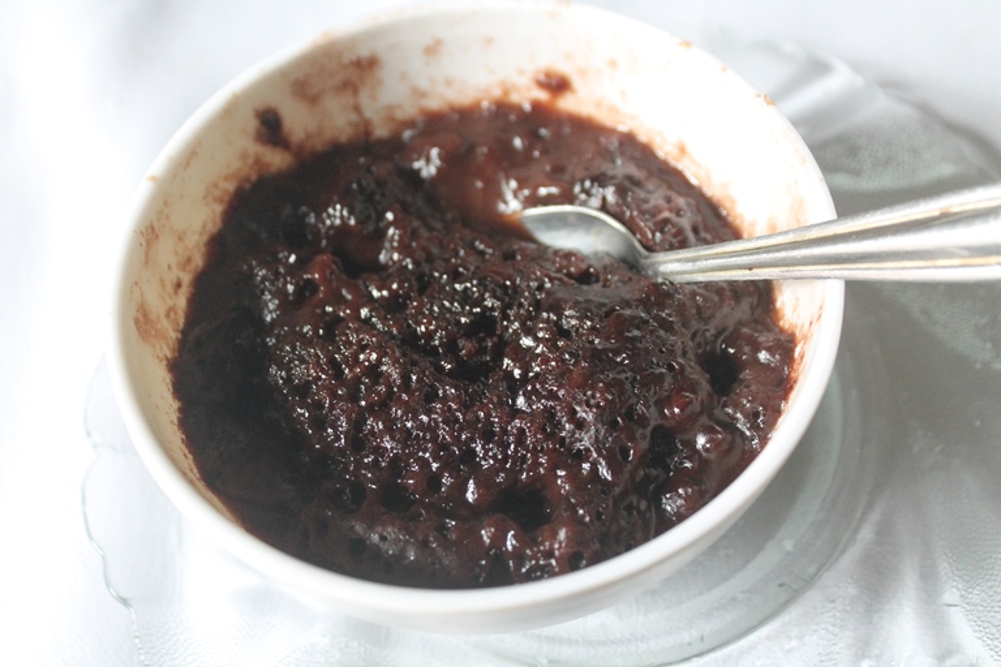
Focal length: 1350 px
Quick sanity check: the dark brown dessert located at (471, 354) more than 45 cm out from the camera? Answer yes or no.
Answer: No
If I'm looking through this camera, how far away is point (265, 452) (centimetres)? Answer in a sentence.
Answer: It's 21.5 cm away.
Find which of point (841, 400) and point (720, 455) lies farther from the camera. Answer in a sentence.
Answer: It would be point (841, 400).
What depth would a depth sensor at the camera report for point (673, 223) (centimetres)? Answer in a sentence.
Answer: It's roughly 23.9 cm from the lens.
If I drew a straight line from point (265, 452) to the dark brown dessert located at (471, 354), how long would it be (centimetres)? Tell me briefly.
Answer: Somewhere around 3.7 cm.
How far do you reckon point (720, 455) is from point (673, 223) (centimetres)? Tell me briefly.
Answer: About 4.9 cm, straight-line.
